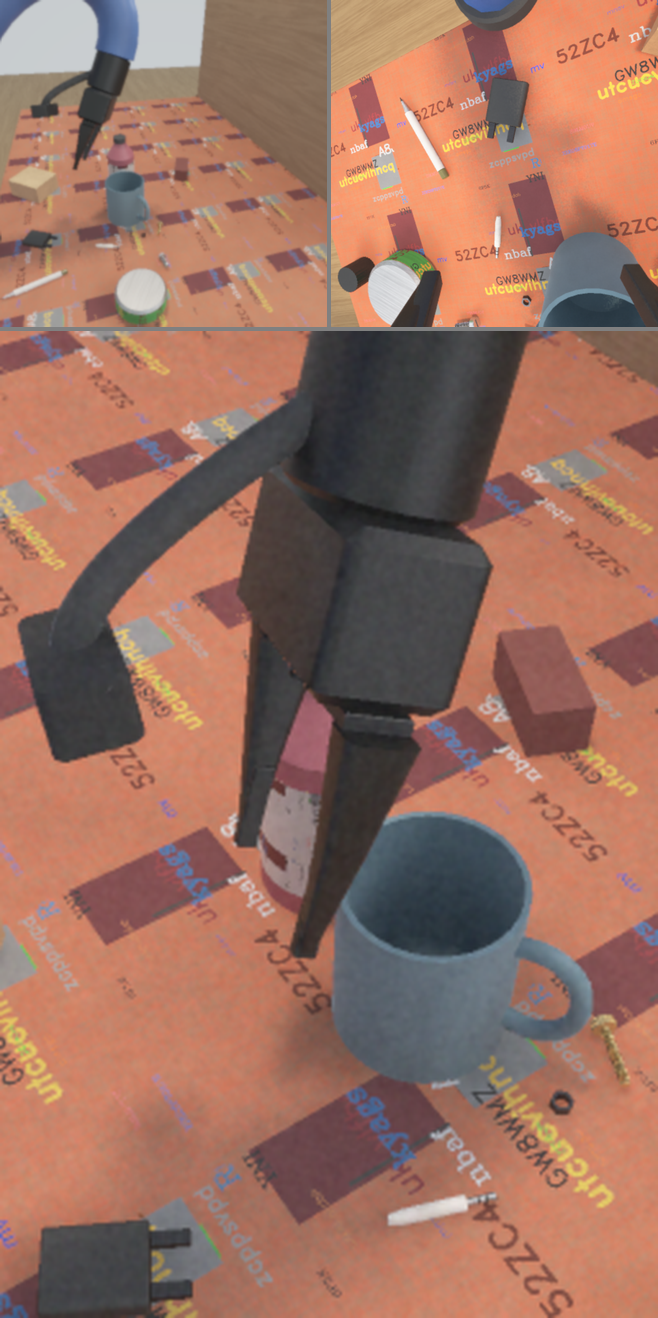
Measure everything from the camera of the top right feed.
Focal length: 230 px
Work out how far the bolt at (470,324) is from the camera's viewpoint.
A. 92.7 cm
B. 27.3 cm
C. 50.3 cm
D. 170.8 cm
B

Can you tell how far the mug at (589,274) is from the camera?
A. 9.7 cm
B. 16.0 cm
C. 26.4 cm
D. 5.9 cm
B

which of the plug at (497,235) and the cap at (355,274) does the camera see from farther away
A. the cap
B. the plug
A

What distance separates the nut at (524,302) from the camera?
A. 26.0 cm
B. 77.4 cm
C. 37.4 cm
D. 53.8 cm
A

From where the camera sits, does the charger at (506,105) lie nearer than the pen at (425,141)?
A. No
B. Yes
B

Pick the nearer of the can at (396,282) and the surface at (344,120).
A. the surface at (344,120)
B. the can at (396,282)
B

